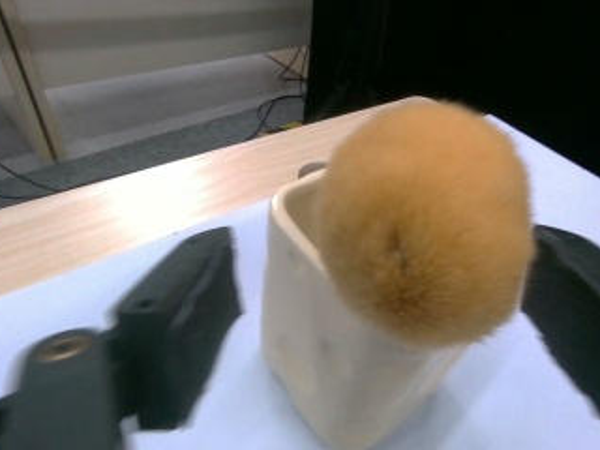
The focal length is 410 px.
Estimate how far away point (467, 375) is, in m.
0.23
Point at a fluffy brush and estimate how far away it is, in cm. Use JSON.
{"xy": [422, 220], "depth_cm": 6.8}
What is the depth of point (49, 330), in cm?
21.0
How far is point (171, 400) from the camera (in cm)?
6.7
